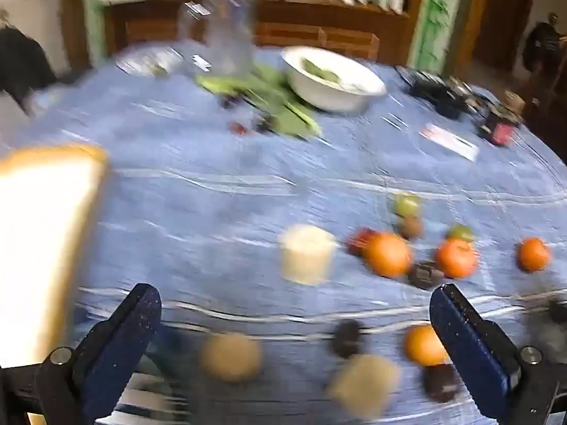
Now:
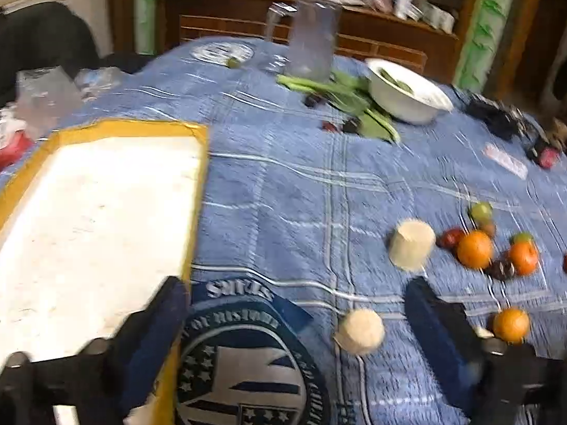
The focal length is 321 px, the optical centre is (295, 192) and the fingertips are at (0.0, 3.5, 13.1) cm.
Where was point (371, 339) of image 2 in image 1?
[241, 366]
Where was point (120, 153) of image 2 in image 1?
[29, 182]
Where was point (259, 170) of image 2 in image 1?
[155, 185]
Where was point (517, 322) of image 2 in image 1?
[427, 340]
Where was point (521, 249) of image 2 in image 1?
[451, 248]
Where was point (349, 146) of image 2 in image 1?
[255, 147]
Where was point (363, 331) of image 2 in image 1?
[232, 358]
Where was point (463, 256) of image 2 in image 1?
[372, 263]
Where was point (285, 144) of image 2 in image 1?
[188, 153]
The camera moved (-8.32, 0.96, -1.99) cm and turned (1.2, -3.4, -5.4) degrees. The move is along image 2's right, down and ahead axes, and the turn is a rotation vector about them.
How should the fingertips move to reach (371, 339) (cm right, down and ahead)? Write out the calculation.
Same point in image 1: (241, 366)
Lens distortion: too large to triangulate
Depth by eye ~ 18.7 cm
Right of the camera ~ 4.9 cm
Down from the camera ~ 9.5 cm
From the fingertips = (right, down, depth) - fingertips = (4.9, 9.5, 18.7) - (0.0, 3.5, 13.1) = (4.9, 6.0, 5.6) cm
Between the fingers? no
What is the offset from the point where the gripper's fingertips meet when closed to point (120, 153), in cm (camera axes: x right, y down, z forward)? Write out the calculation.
Same point in image 1: (29, 182)
Lens distortion: too large to triangulate
Depth by eye ~ 29.6 cm
Right of the camera ~ -18.2 cm
Down from the camera ~ -4.1 cm
From the fingertips = (right, down, depth) - fingertips = (-18.2, -4.1, 29.6) - (0.0, 3.5, 13.1) = (-18.2, -7.6, 16.5) cm
Between the fingers? no
